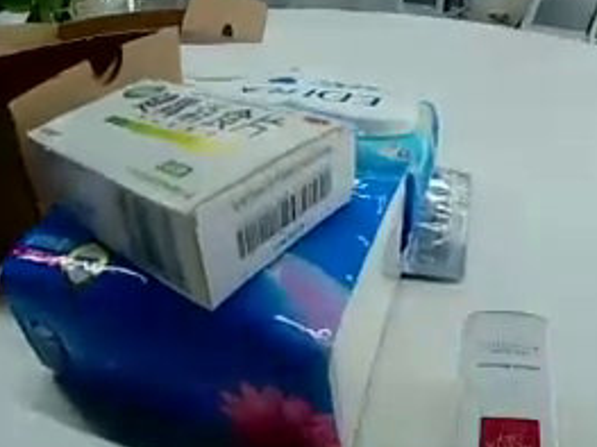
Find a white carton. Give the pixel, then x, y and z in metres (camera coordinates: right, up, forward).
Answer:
(189, 178), at (-0.027, 0.011, 0.116)

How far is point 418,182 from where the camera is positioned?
20.5 centimetres

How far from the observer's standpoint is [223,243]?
0.371 ft

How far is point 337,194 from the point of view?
0.147 metres

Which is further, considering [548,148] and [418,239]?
[548,148]

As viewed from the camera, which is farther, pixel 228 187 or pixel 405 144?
pixel 405 144

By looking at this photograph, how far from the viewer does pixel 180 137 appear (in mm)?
139

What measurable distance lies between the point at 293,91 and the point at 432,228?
0.101 metres

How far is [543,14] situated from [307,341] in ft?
8.051

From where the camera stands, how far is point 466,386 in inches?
4.42

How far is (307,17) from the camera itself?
925 millimetres

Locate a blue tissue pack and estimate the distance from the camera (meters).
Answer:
(212, 336), 0.121 meters

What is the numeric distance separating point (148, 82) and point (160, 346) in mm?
119

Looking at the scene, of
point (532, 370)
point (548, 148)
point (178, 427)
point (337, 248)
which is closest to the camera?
point (532, 370)

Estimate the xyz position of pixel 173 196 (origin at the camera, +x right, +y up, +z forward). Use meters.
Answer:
(-0.030, 0.007, 0.110)

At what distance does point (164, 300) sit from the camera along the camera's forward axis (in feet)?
0.416

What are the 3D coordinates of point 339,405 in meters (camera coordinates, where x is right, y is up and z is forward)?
(0.009, -0.048, 0.122)

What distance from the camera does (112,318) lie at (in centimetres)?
13.4

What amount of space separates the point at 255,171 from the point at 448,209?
0.556 ft
